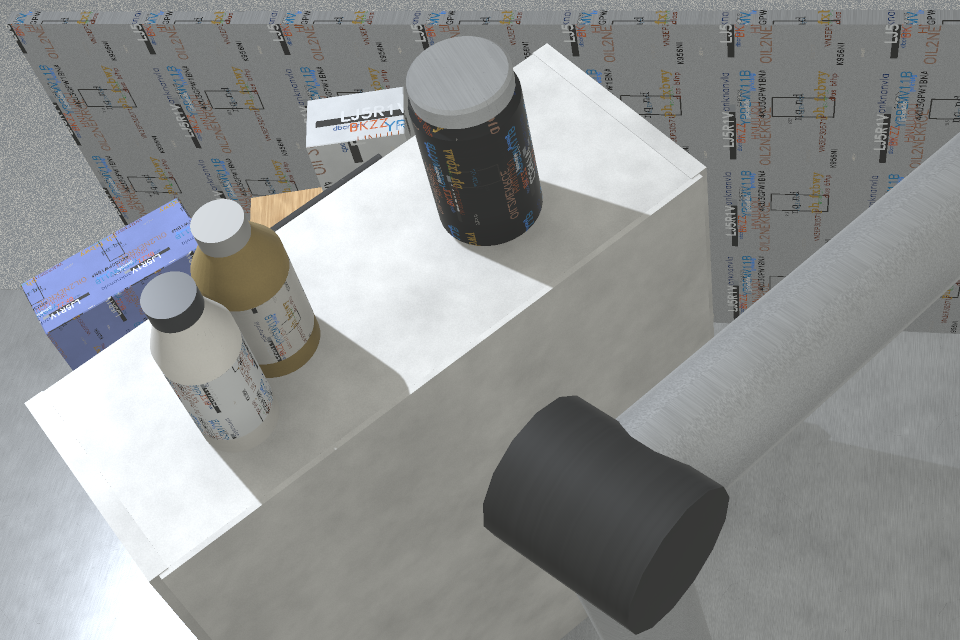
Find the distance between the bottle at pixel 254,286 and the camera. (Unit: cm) approx. 77.1 cm
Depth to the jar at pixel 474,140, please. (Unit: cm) approx. 78.2 cm
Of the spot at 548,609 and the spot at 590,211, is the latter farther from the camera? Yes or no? no
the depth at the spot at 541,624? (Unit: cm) approx. 114.9 cm
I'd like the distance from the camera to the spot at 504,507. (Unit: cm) approx. 50.9 cm
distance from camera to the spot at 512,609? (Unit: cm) approx. 109.5 cm
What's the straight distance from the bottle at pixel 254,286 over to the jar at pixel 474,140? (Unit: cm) approx. 14.5 cm
